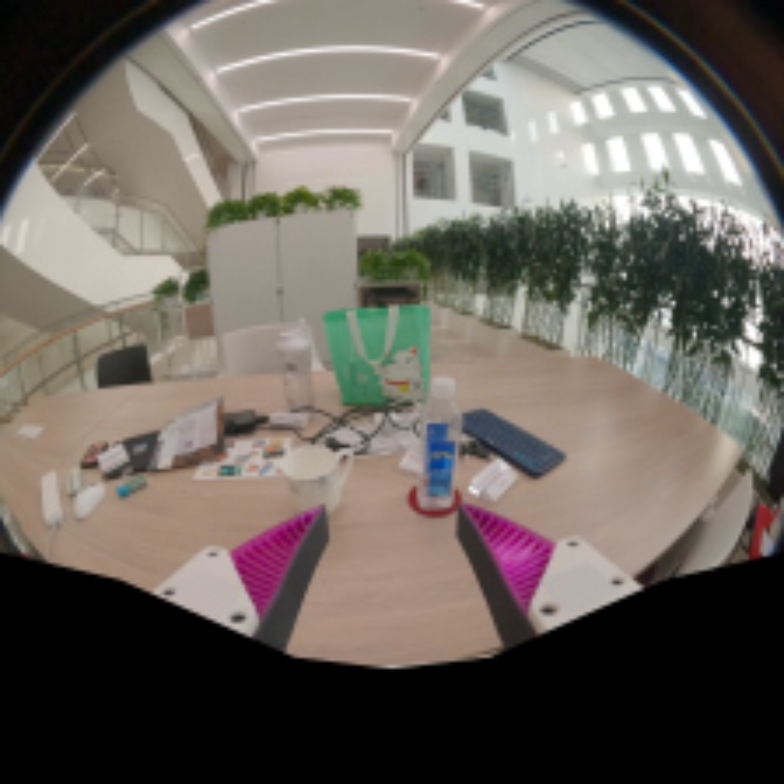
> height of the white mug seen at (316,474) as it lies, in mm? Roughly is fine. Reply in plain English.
I'd say 95 mm.
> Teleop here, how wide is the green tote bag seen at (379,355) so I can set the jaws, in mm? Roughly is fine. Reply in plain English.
Looks like 244 mm.
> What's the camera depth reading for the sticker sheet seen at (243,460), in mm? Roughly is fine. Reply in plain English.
Around 579 mm.
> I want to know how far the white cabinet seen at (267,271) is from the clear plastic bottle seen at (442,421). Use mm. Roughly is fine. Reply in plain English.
Looks like 2918 mm.
